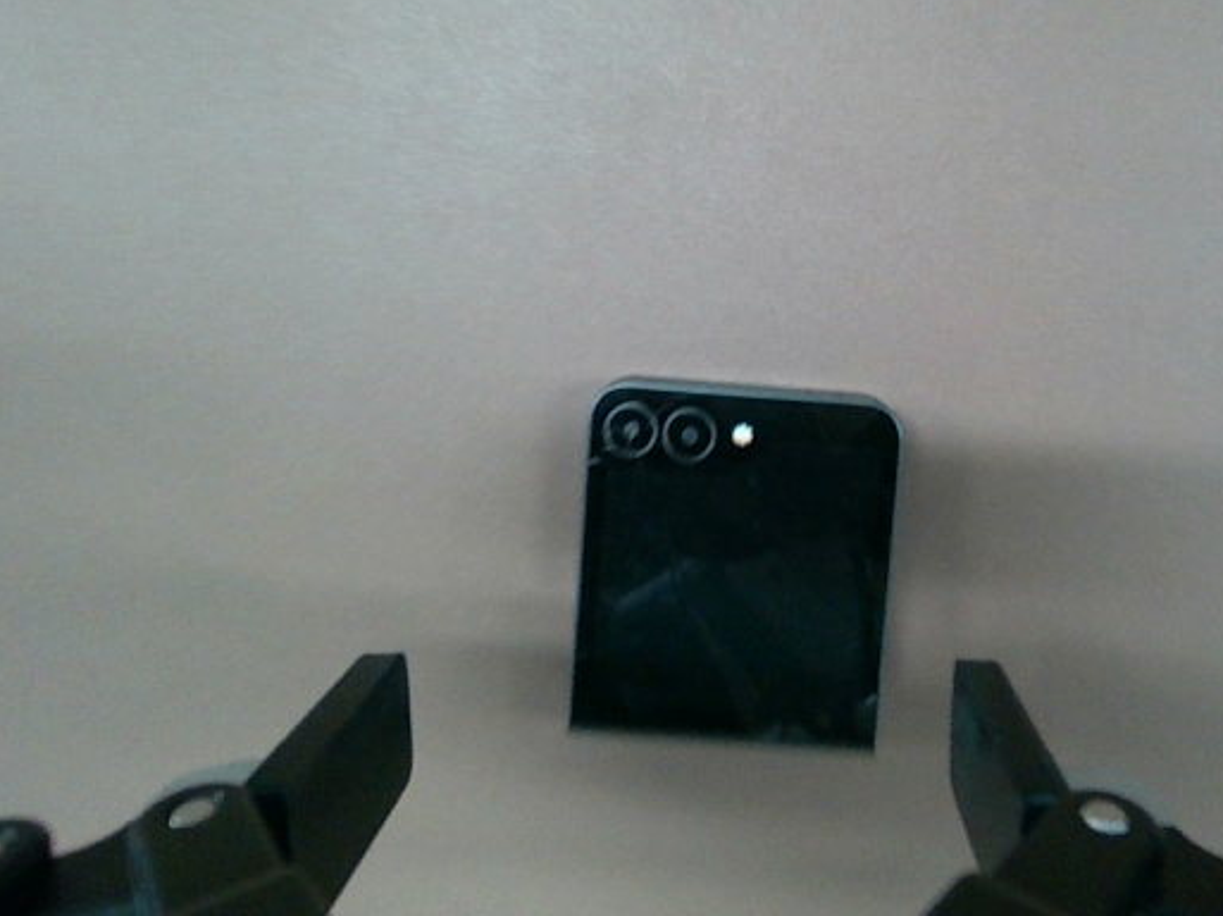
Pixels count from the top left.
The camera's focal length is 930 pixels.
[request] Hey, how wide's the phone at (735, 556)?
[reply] About 7.2cm, judging by the image.
